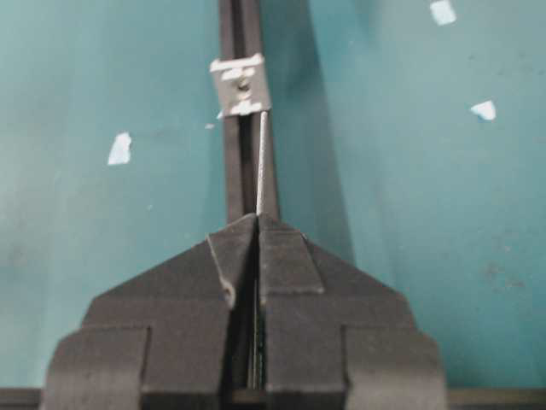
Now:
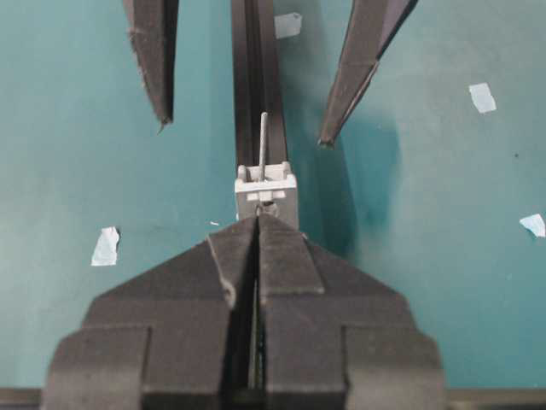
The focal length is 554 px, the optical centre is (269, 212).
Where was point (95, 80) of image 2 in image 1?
[106, 20]
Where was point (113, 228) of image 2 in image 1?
[125, 134]
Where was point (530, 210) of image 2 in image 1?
[481, 99]
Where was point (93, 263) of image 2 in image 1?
[109, 162]
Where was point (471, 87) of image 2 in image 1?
[433, 4]
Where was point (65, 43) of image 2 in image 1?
out of view
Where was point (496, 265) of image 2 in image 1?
[449, 143]
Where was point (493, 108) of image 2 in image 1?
[452, 19]
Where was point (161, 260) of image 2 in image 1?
[166, 156]
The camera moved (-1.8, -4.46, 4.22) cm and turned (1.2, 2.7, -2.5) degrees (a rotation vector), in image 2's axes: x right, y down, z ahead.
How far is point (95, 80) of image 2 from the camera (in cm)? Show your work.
In image 1: (106, 20)
Lens distortion: small
With the camera's turn undone = (106, 20) rotated by (-1.2, -2.7, 2.5) degrees = (87, 23)
Shift in y = 23 - 80 = -57 px
Pixels from centre = 23 - 212 = -189 px
Depth = (focal length · move down - pixels from centre · move ahead) / shift = (554 · (-4.46) - (-189) · 4.22) / (-57) = (-2470.84 - (-797.58)) / (-57) = -1673.26 / (-57) = 29.4 cm
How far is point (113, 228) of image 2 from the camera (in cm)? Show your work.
In image 1: (125, 134)
Lens distortion: small
With the camera's turn undone = (125, 134) rotated by (-1.2, -2.7, 2.5) degrees = (101, 138)
Shift in y = 138 - 228 = -90 px
Pixels from centre = 138 - 212 = -74 px
Depth = (focal length · move down - pixels from centre · move ahead) / shift = (554 · (-4.46) - (-74) · 4.22) / (-90) = (-2470.84 - (-312.28)) / (-90) = -2158.56 / (-90) = 24.0 cm
